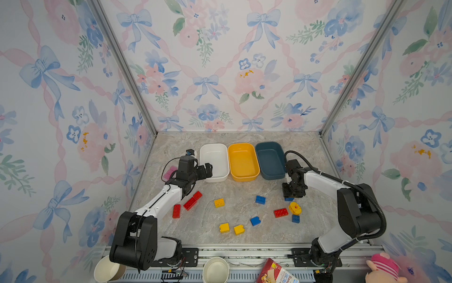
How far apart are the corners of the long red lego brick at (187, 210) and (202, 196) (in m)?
0.102
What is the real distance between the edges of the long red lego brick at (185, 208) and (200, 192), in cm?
11.3
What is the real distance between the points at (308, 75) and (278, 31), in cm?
28.6
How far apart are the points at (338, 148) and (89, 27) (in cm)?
138.6
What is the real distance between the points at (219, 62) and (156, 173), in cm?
70.6
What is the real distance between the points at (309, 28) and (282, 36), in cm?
11.5
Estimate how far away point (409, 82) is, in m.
0.668
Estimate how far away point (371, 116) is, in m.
0.845
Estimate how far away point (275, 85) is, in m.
1.003
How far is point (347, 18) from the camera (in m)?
0.758
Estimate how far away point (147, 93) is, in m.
1.031
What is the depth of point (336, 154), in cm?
112.0
